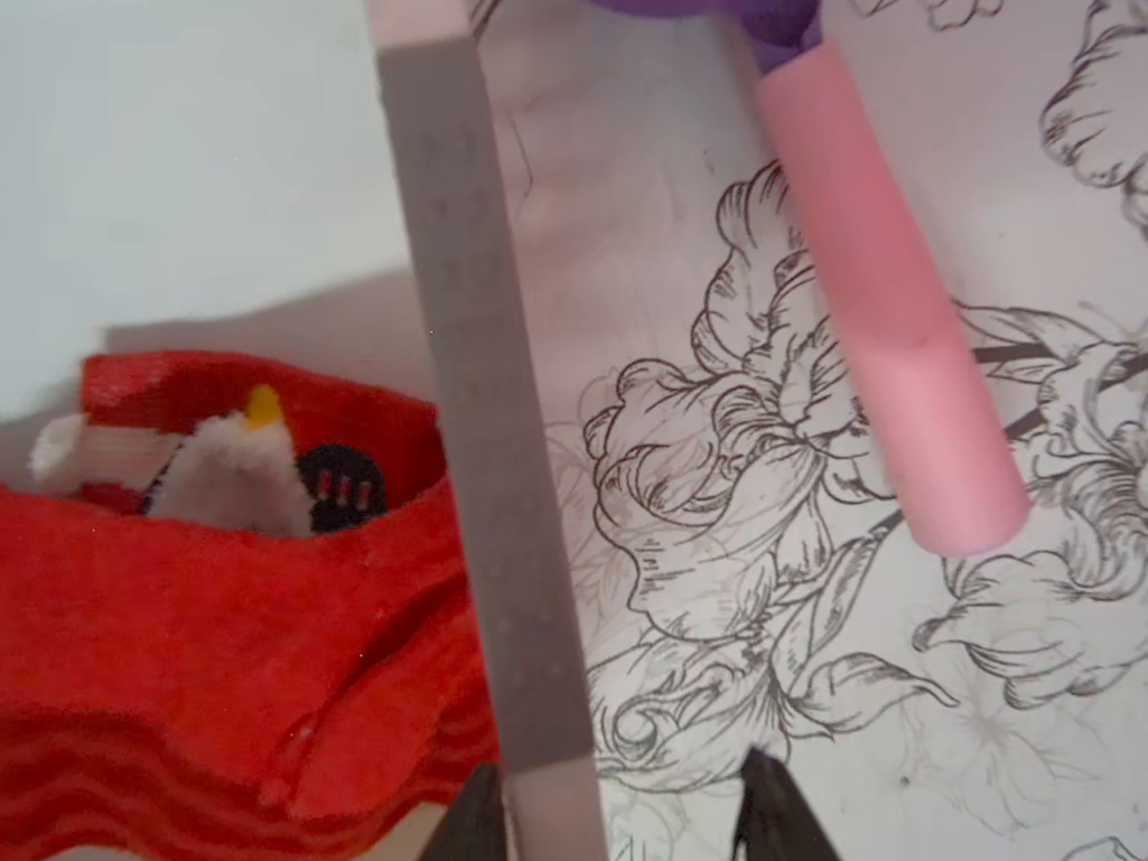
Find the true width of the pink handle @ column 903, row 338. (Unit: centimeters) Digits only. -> 2.1
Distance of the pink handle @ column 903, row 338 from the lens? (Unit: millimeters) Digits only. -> 147
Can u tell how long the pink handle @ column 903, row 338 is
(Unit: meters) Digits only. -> 0.099
